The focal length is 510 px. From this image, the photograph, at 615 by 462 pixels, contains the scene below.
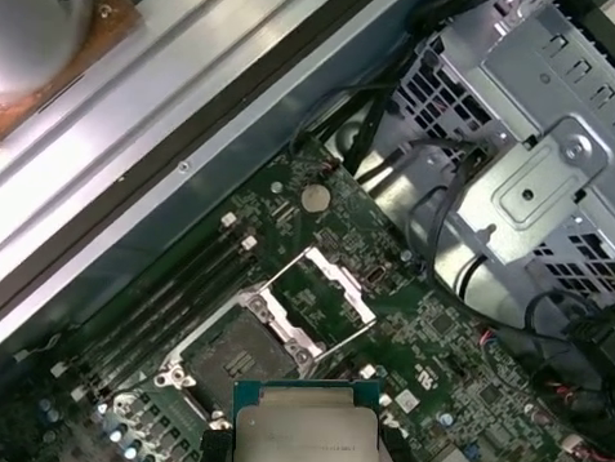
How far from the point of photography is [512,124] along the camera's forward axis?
0.289 meters

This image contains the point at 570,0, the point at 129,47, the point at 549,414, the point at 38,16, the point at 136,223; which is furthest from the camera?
the point at 129,47

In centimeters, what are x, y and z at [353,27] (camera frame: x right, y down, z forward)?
(1.9, -8.3, 21.4)

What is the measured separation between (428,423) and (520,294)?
114mm

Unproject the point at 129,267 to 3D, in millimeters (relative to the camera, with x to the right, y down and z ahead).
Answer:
(-112, 23, 316)

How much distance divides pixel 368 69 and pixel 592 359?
0.228m

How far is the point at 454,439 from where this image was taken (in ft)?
1.150

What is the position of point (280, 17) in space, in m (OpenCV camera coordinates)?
(-0.021, -0.161, 0.391)

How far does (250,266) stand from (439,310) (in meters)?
0.133

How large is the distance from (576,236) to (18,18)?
364 millimetres

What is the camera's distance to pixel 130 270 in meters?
0.327

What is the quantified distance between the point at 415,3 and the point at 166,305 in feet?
0.792

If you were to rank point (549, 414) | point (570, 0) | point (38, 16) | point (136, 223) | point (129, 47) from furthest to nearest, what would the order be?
point (129, 47)
point (549, 414)
point (38, 16)
point (570, 0)
point (136, 223)

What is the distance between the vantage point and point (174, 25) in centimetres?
38.4

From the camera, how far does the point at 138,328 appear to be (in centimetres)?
33.8

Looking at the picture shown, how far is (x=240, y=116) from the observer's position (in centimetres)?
20.6

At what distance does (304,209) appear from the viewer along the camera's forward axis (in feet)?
1.165

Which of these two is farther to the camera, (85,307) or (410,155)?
(410,155)

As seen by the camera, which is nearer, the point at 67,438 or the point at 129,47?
the point at 67,438

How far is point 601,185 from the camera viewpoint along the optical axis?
288 millimetres

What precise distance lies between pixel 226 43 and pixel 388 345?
0.251 m

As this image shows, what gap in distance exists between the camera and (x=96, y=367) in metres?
0.332

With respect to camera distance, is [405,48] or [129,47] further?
[129,47]
